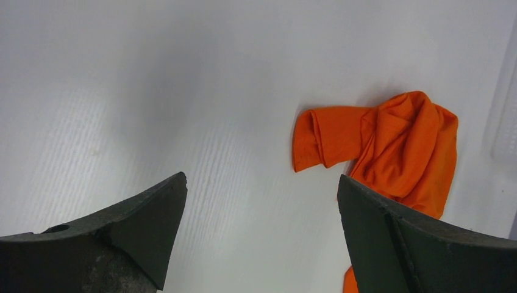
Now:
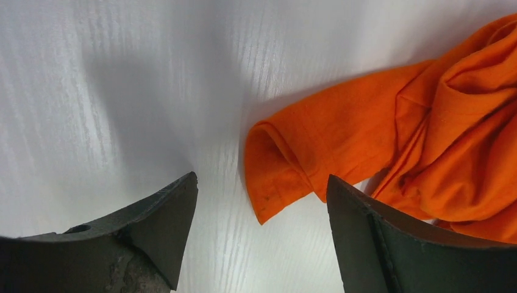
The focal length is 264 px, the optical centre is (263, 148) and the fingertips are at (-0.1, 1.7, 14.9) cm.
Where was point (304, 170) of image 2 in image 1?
[322, 142]
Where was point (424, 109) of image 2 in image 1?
[373, 127]
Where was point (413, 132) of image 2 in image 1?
[369, 139]
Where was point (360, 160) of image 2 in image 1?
[345, 147]
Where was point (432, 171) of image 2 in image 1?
[379, 160]
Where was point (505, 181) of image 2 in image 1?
[413, 167]
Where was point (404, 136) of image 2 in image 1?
[365, 140]
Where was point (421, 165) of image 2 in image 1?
[374, 157]
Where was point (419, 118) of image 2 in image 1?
[371, 132]
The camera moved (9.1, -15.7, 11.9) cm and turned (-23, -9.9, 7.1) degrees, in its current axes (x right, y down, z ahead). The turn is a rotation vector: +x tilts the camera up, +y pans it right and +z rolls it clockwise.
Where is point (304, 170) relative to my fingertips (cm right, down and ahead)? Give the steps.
Match in image 1: (322, 142)
Lens distortion: small
Corrected for the turn = (322, 142) rotated by (23, 9.9, -7.1) degrees = (373, 13)
Parallax in y = 13 - 170 = -157 px
Pixels from centre = 13 - 148 = -135 px
Depth = (focal length * move down - pixels from centre * move ahead) / parallax = (264 * (-15.7) - (-135) * 11.9) / (-157) = (-4144.8 - (-1606.5)) / (-157) = -2538.3 / (-157) = 16.2 cm
Right of the camera = (x - centre x) * depth / focal length = (304 - 263) * 16.2 / 264 = 2.5 cm
Down from the camera = (y - centre y) * depth / focal length = (170 - 148) * 16.2 / 264 = 1.3 cm
Offset = (right, down, depth) - fingertips = (2.5, 1.3, 16.2) - (-0.1, 1.7, 14.9) = (2.6, -0.4, 1.3) cm
Between the fingers? maybe
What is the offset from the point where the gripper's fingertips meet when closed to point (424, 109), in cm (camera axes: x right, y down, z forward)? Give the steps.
Match in image 1: (373, 127)
Lens distortion: small
Corrected for the turn = (373, 127) rotated by (23, 9.9, -7.1) degrees = (441, -20)
Parallax in y = -20 - 109 = -129 px
Pixels from centre = -20 - 148 = -168 px
Depth = (focal length * move down - pixels from centre * move ahead) / parallax = (264 * (-15.7) - (-168) * 11.9) / (-129) = (-4144.8 - (-1999.2)) / (-129) = -2145.6 / (-129) = 16.6 cm
Right of the camera ~ 10.3 cm
Down from the camera ~ -2.5 cm
Offset = (right, down, depth) - fingertips = (10.3, -2.5, 16.6) - (-0.1, 1.7, 14.9) = (10.4, -4.2, 1.7) cm
Between the fingers? no
